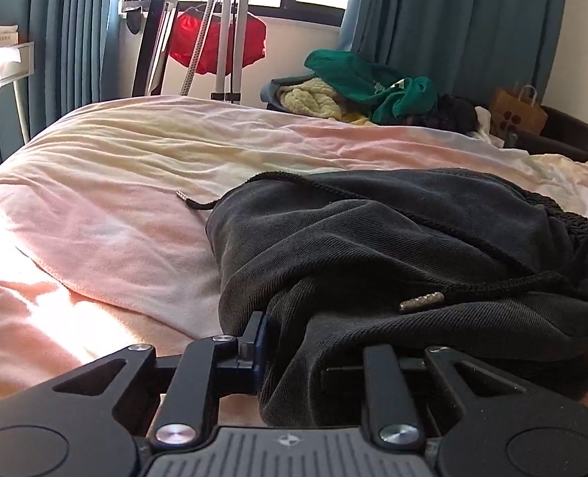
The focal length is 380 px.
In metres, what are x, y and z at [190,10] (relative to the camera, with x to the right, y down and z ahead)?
(-0.391, -0.867, 1.229)

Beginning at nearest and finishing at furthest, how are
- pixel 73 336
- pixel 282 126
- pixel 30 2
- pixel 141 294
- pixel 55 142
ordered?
1. pixel 73 336
2. pixel 141 294
3. pixel 55 142
4. pixel 282 126
5. pixel 30 2

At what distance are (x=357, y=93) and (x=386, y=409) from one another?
1653 mm

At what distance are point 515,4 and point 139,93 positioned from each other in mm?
2016

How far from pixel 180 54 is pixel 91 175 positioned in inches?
41.18

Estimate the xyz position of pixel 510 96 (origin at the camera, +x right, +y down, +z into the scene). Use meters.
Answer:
(1.114, -0.722, 1.631)

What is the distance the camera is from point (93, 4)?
52.93 inches

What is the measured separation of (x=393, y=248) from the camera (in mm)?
188

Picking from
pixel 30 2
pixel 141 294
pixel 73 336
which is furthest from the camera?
pixel 30 2

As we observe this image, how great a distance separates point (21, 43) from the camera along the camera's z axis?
1.346 m

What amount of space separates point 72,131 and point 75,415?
590 mm

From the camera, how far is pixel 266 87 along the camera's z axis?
155.6 centimetres

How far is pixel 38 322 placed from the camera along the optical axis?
0.213 meters

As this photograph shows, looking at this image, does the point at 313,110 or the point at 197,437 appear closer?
the point at 197,437

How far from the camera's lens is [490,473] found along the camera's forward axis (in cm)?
4.8

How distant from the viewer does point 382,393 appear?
0.077 meters

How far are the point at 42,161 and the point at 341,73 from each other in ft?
4.615

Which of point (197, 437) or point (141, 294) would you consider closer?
point (197, 437)

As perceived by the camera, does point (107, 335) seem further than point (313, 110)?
No

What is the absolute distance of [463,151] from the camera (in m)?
0.729

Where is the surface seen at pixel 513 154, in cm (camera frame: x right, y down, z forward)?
(51.6, -19.5, 77.8)

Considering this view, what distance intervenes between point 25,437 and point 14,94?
2074mm

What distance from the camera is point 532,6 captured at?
159.2 cm
